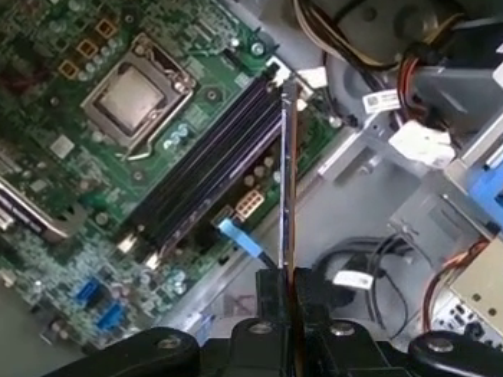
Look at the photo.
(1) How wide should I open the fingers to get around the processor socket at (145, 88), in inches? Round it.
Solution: 3 inches.
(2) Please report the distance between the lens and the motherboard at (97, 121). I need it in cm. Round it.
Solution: 38 centimetres.
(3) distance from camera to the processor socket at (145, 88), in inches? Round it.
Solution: 15 inches.
